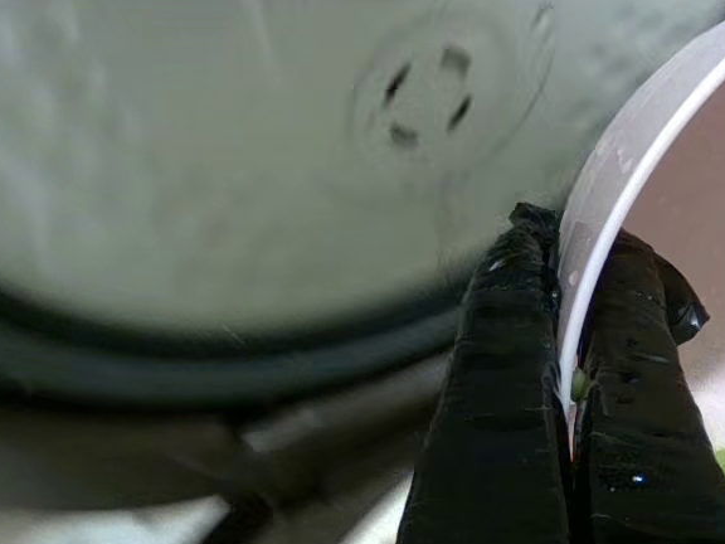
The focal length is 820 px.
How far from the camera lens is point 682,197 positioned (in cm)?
14.2

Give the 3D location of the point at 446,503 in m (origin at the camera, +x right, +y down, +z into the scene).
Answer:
(0.009, 0.023, 0.081)

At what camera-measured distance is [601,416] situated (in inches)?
3.52

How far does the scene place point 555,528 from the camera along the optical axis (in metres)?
0.08

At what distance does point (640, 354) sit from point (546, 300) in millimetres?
18

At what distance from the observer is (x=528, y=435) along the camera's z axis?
8.7 cm

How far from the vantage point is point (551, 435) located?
0.286 feet

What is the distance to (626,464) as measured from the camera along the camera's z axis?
0.271ft

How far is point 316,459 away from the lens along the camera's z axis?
0.24 m

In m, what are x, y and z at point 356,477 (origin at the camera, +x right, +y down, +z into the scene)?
(-0.001, 0.062, 0.249)

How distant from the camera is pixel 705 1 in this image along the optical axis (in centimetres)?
20.5

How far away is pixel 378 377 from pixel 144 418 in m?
0.06

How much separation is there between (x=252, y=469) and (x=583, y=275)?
5.68 inches

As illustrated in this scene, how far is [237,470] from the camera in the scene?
224 millimetres

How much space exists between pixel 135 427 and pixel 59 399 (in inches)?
0.80

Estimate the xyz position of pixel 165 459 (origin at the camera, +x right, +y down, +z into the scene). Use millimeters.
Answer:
(-46, 45, 205)
